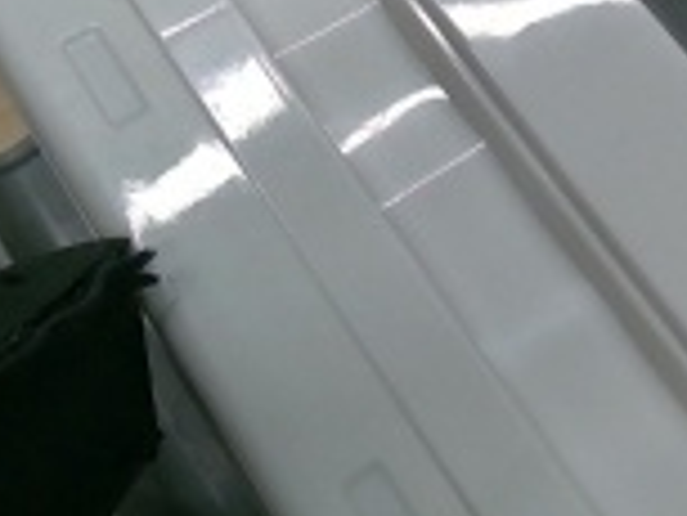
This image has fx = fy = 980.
| camera depth of point (276, 208) (cm) | 9.7 |
| point (276, 208) distance from point (347, 361) (cm) | 1.7 |
| point (397, 280) depth estimate (cm) | 9.4 |
